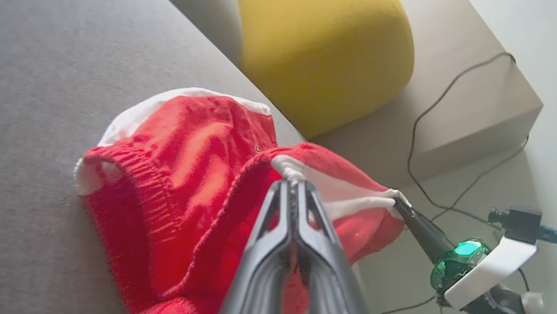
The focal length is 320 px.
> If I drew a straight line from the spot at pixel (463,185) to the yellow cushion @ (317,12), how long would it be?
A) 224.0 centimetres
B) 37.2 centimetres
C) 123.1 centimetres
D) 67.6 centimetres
D
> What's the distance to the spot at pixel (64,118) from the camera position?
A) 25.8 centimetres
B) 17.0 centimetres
B
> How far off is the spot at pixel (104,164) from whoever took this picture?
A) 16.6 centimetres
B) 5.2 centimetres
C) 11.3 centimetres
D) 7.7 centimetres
A
